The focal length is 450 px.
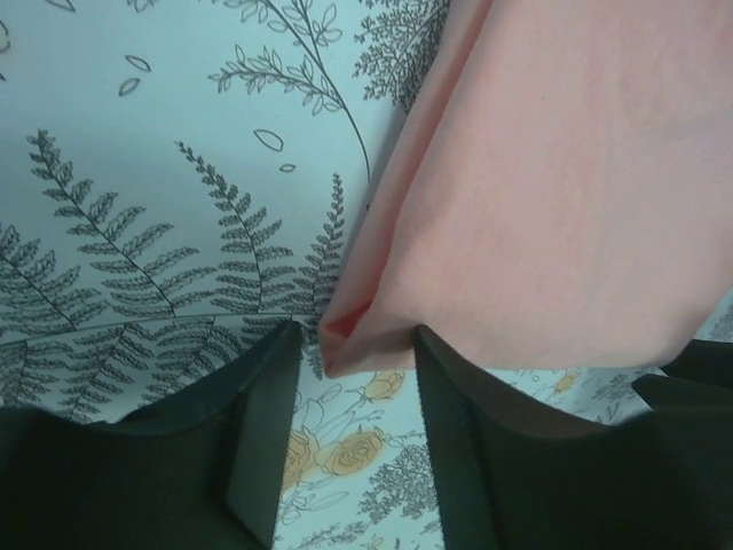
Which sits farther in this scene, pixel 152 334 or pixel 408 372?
pixel 408 372

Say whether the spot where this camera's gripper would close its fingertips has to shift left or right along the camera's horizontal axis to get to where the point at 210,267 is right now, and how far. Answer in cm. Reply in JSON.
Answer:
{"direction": "left", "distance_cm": 4.0}

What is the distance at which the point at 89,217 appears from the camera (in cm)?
10.6

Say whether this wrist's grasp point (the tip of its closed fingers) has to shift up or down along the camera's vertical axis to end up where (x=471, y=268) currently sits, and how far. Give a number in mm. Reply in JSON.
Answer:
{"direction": "up", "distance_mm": 21}

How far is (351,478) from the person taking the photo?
0.693 ft

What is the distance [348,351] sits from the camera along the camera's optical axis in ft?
0.477

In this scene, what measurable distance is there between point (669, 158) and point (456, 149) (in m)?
0.111

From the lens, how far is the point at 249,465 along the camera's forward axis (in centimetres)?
8.8

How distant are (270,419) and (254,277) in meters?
0.045

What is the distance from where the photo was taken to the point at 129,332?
12.5 cm

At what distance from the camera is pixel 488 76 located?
4.60 inches

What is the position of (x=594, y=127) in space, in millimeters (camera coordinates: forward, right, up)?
(144, 77, 49)

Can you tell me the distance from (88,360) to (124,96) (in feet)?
0.235

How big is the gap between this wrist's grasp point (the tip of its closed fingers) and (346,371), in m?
0.015

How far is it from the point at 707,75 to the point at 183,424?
0.200 metres

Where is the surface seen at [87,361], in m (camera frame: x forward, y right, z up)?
(0.123, -0.075, -0.023)

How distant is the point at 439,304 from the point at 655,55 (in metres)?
0.107

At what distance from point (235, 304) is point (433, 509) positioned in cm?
20.3

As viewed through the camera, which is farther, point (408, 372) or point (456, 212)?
point (408, 372)

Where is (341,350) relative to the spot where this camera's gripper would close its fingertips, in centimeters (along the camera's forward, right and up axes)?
(-0.4, -0.4, -0.5)

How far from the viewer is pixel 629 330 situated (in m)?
0.214

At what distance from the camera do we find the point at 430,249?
0.431 ft

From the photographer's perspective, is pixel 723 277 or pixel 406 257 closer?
pixel 406 257

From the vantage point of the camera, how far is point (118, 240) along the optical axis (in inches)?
4.39

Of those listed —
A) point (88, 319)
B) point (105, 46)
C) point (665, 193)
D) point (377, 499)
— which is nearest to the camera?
point (105, 46)

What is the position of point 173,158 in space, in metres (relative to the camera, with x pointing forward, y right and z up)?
(0.108, -0.045, 0.029)

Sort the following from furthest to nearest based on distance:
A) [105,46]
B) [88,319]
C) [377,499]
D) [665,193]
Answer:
[377,499], [665,193], [88,319], [105,46]
